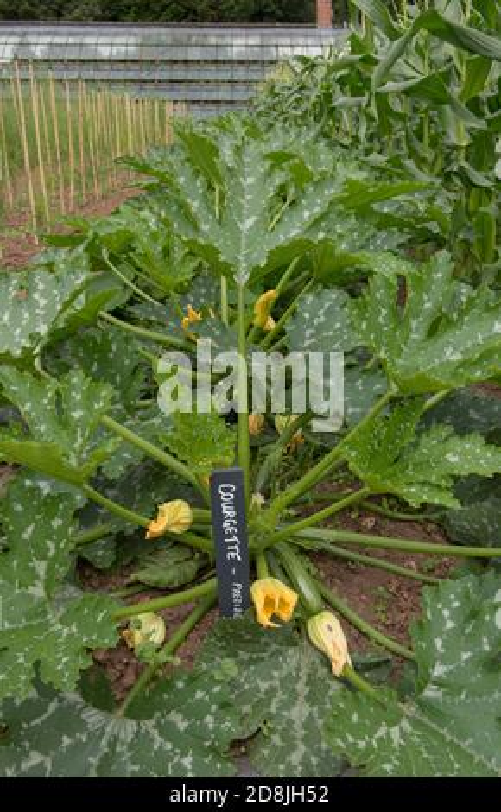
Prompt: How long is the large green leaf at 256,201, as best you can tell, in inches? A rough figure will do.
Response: 15 in.

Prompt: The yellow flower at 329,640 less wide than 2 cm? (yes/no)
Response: No.

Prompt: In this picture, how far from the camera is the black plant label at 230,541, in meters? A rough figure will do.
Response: 1.64 m.

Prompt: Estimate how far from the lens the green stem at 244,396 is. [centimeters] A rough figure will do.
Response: 174 cm.

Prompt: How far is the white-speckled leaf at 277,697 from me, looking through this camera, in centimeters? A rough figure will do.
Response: 160 cm.

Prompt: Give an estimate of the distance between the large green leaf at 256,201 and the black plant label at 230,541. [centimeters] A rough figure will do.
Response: 53 cm.

